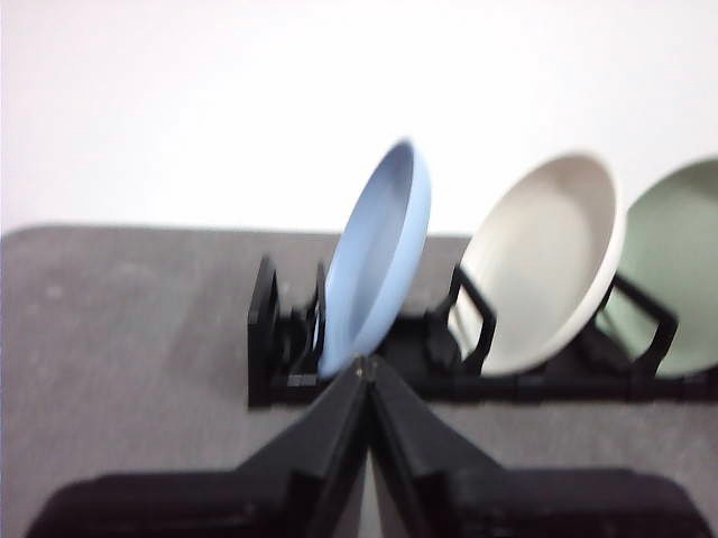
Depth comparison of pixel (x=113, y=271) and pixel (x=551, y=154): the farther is pixel (x=551, y=154).
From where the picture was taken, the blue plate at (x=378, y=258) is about 47.7 cm away.
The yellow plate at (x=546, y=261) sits 45.2 cm from the camera.
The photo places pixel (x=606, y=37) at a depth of 70.8 cm.
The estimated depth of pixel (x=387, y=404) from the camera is 10.1 cm.
